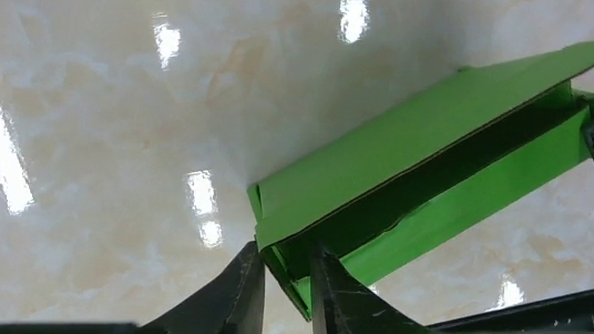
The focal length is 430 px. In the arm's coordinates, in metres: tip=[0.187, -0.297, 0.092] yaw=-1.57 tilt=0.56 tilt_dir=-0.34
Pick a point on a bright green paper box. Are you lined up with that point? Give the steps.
Bright green paper box: at (505, 104)
Going straight down, the gripper lands at: (285, 247)
Error right in the image ~ 0.066 m
Error up in the image ~ 0.050 m
Image right, in the arm's axes = (cos(yaw), sin(yaw)) = (cos(-1.57), sin(-1.57)) = (0.001, -1.000)
Image up, in the arm's axes = (-sin(yaw), cos(yaw)) = (1.000, 0.001)
Move = error right * image right + error up * image up = 0.066 * (0.001, -1.000) + 0.050 * (1.000, 0.001) = (0.050, -0.066) m
Goal = tip + move = (0.187, -0.297) + (0.050, -0.066) = (0.237, -0.363) m
Distance to move = sqrt(0.050**2 + (-0.066)**2) = 0.083 m
Lined up (within 0.02 m)? 0.083 >= 0.02, so no
